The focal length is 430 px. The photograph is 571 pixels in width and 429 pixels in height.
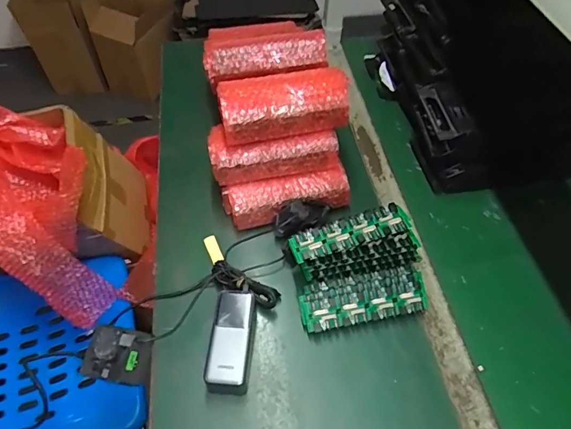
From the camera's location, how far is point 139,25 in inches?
75.17

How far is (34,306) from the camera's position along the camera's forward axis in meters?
0.992

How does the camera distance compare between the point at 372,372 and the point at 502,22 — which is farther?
the point at 502,22

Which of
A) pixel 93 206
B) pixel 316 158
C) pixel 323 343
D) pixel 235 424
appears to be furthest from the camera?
pixel 93 206

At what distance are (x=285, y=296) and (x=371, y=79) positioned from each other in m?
0.584

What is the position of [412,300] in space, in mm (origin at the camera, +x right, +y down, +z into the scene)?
(187, 127, 633)

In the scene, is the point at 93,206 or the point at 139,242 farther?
the point at 139,242

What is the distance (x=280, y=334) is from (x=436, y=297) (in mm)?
249

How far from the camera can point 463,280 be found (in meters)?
0.690

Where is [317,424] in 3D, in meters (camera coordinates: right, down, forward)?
(0.041, 0.272, 0.556)

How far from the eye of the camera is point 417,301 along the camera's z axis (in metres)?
0.634

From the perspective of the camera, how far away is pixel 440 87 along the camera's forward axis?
2.621 ft

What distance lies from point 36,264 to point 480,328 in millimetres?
760

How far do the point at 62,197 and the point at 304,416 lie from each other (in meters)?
0.571

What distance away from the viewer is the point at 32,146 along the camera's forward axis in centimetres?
91.0

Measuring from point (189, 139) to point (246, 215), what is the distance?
0.902 feet

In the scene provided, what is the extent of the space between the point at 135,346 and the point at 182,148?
17.77 inches

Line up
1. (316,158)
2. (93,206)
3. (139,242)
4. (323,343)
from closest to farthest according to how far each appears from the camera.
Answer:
(323,343), (316,158), (93,206), (139,242)

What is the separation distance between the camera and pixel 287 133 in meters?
0.692

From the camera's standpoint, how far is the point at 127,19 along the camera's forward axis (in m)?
1.883

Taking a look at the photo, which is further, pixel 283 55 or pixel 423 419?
pixel 283 55

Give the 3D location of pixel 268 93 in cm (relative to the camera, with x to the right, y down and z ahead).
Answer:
(-2.6, -18.6, 66.2)

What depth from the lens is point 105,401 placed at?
2.831ft
